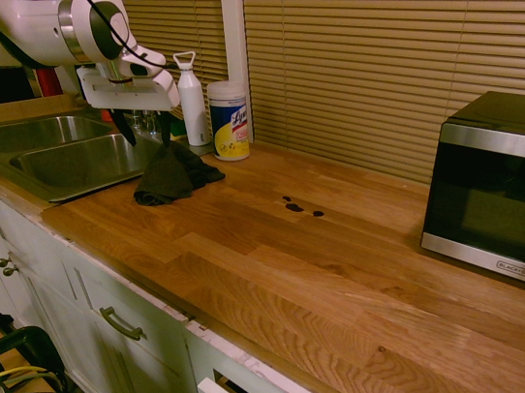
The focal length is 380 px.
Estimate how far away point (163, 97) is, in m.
0.79
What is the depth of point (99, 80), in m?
0.79
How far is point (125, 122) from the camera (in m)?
0.86
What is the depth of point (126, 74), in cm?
74.4
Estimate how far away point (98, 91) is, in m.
0.81
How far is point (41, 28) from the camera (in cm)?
60.3
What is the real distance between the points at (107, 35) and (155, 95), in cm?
16.9
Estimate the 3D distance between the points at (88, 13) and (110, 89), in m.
0.21
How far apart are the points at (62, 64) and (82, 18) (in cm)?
9.5
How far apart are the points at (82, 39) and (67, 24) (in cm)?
2.8
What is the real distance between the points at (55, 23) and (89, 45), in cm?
5.3
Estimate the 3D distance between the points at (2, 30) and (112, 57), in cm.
15.0
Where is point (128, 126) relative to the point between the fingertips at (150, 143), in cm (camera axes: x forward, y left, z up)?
-2.4, 4.1, 3.4
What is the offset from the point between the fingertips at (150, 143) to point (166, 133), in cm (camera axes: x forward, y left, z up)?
-3.7, -5.0, 1.5
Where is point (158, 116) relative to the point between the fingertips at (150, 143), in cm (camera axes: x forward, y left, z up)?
-6.8, -4.4, 4.3
